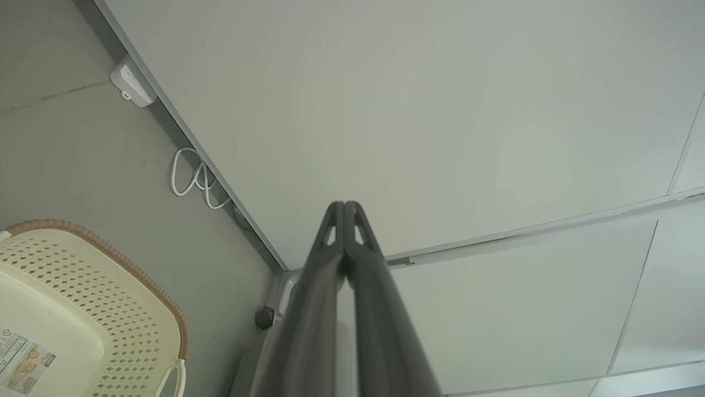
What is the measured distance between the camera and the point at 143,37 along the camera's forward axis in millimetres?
540

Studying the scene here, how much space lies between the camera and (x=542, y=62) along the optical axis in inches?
21.68

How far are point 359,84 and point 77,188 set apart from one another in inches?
22.46

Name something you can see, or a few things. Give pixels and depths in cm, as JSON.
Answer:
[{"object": "basket", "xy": [82, 309], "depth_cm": 39.7}]

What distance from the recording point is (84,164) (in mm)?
478

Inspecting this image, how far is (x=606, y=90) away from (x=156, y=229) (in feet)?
3.437

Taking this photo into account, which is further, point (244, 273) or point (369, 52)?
point (244, 273)

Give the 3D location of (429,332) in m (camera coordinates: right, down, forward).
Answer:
(0.326, 0.606, 1.126)

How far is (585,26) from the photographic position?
1.671ft

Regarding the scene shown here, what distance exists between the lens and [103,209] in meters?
0.494

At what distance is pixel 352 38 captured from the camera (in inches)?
21.21

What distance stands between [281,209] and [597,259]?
1018mm

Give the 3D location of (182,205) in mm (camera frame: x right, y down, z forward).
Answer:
(-430, 42, 672)

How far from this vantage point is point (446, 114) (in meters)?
0.622

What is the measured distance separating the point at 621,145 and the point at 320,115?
2.447ft

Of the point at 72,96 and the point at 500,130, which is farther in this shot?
the point at 500,130

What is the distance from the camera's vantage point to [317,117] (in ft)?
2.077
